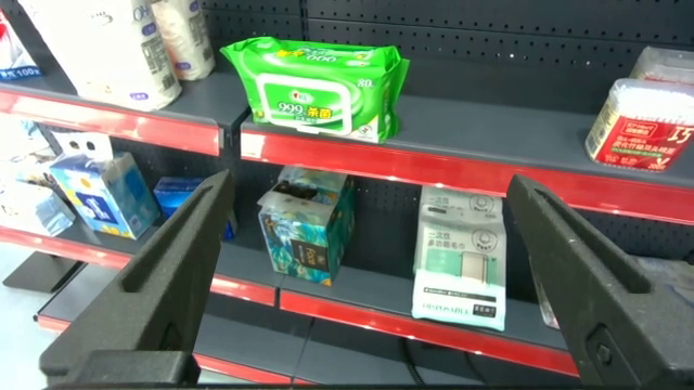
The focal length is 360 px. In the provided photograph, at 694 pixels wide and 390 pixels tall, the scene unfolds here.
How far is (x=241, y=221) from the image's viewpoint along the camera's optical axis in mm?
889

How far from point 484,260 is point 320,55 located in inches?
19.77

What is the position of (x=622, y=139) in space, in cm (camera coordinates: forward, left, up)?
(39.5, -30.3, 6.8)

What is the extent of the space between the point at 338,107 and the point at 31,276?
1.663 m

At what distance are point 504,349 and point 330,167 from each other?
0.501m

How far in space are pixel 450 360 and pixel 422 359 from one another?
7.6cm

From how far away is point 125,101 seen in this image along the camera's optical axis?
491 millimetres

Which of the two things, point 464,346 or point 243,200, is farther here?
point 243,200

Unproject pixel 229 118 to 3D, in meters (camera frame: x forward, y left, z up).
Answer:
(0.476, 0.158, 0.109)

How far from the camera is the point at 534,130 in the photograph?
47.2 cm

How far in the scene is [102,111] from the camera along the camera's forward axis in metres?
0.507

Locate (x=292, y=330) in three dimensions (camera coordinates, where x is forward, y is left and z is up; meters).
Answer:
(1.024, 0.159, -0.374)

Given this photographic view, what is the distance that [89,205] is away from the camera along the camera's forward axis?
2.561 feet

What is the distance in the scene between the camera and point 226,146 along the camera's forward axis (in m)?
0.483

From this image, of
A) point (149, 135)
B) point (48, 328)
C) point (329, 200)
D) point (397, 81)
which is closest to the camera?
point (397, 81)

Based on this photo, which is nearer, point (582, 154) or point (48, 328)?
point (582, 154)

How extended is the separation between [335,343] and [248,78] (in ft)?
2.627

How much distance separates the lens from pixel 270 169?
0.877m

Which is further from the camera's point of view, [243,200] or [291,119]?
[243,200]

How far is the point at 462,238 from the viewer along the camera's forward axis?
716 mm

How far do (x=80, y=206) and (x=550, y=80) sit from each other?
0.971m

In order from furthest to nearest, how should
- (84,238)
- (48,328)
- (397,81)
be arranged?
(48,328)
(84,238)
(397,81)

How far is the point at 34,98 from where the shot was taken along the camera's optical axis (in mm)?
535
